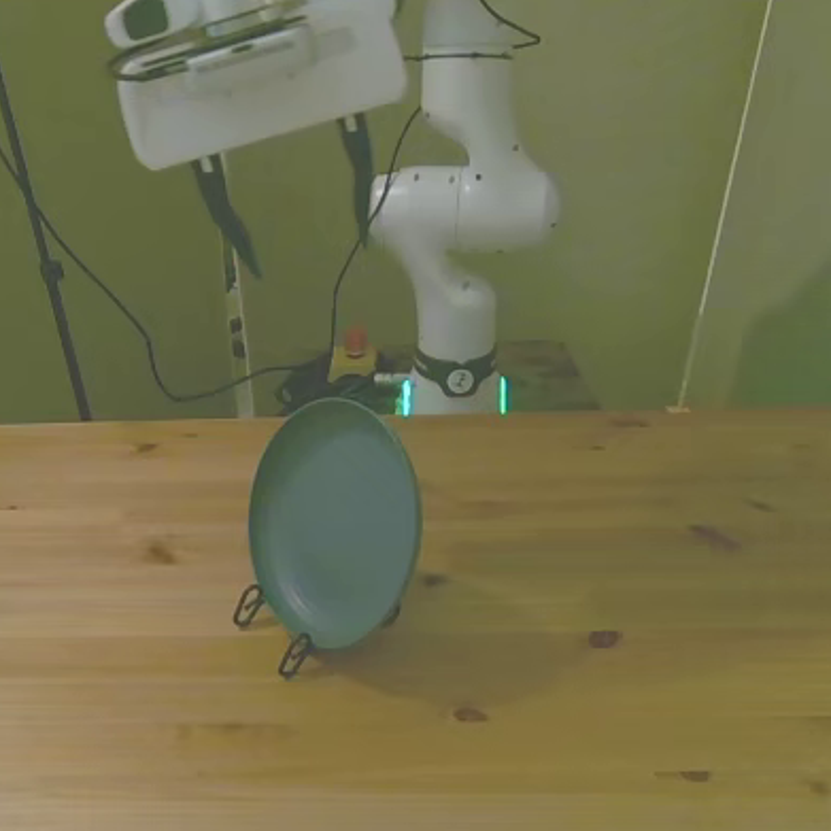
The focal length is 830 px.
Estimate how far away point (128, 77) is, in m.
0.56
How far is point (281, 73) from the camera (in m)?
0.56
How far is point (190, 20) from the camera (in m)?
0.53
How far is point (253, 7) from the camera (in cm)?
52.3
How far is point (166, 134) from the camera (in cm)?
58.4
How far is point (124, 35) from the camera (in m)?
0.54
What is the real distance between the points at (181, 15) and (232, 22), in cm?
3.3
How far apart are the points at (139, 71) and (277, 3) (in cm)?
10.2
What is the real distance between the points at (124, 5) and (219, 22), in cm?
6.2
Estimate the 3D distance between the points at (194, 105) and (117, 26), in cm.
6.7
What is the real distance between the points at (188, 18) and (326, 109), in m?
0.11
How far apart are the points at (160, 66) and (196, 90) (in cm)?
2.7
